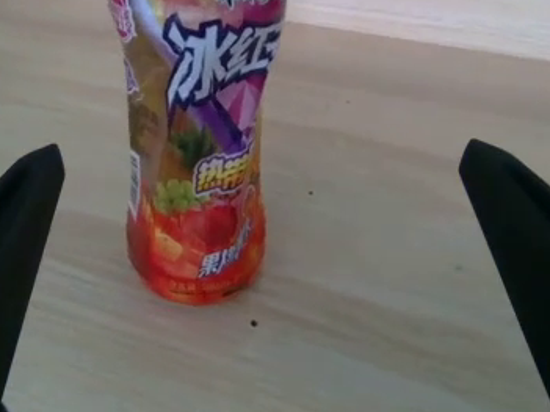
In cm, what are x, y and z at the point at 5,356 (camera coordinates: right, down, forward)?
(-4.7, 2.6, 8.7)

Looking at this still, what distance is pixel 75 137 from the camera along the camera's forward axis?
337 mm

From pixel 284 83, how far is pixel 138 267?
0.240m

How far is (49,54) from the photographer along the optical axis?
0.445 metres

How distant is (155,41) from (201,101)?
0.024m

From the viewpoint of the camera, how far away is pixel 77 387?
0.200 metres

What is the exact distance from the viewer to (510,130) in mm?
382

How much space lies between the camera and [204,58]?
0.156 meters

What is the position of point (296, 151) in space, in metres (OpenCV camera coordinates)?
(0.014, -0.036, 0.341)

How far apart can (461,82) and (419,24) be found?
94 millimetres

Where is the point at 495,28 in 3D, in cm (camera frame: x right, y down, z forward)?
(20.0, -16.2, 47.9)

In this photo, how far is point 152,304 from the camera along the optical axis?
234 millimetres

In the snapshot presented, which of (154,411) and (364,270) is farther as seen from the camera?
(364,270)

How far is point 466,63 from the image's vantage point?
46.6 cm

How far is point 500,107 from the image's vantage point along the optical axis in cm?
40.8

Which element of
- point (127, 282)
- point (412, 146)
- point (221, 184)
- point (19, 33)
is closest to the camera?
point (221, 184)

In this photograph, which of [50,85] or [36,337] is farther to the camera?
[50,85]

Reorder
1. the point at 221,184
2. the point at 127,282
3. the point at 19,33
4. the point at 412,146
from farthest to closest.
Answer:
the point at 19,33 → the point at 412,146 → the point at 127,282 → the point at 221,184

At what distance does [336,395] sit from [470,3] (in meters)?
0.399

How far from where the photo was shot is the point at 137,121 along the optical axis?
17.9 centimetres

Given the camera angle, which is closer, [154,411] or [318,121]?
[154,411]

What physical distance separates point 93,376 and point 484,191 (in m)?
0.165

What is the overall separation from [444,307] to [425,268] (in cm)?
2.5
